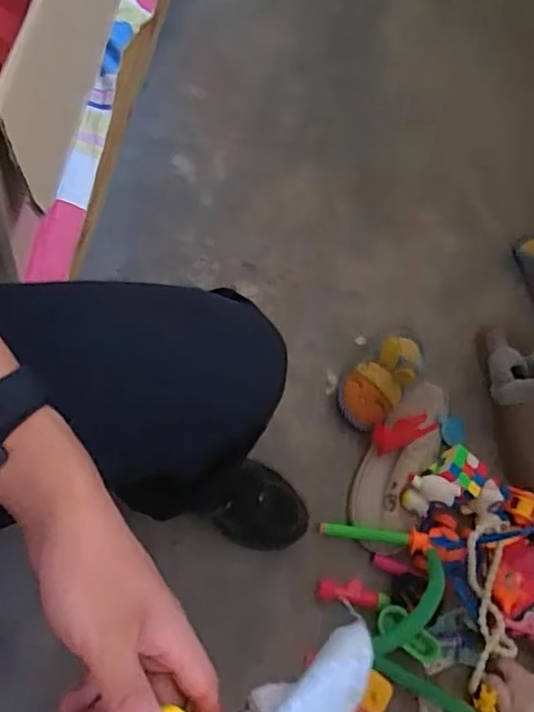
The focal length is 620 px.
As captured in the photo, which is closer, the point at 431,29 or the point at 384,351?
the point at 384,351

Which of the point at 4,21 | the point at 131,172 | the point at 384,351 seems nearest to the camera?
the point at 4,21

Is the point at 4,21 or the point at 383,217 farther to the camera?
the point at 383,217

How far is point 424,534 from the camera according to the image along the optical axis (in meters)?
0.857

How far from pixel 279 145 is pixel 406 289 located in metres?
0.348

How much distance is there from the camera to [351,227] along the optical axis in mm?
1065

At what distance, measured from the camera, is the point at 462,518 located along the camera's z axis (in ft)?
2.893

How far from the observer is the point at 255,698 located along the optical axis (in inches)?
13.34

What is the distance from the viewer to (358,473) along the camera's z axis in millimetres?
879

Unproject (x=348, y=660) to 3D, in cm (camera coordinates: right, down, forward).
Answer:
(4.4, 16.3, 34.7)

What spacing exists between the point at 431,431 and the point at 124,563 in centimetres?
65.0

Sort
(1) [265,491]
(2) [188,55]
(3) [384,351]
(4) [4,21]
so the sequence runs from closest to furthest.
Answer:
(4) [4,21], (1) [265,491], (3) [384,351], (2) [188,55]

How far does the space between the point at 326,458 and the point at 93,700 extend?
60.7 centimetres

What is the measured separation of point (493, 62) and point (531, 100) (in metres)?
0.105

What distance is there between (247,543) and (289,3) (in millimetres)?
983

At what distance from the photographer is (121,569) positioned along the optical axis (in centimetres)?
32.0

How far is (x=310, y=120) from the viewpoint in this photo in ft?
3.714

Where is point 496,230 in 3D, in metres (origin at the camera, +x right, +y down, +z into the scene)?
(0.396, -0.221, 1.060)

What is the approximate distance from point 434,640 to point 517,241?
645mm

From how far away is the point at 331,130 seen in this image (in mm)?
1128

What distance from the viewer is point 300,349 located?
977 mm

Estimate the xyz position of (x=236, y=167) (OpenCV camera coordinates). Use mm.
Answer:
(-53, -334, 1063)

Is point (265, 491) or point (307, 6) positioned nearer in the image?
point (265, 491)
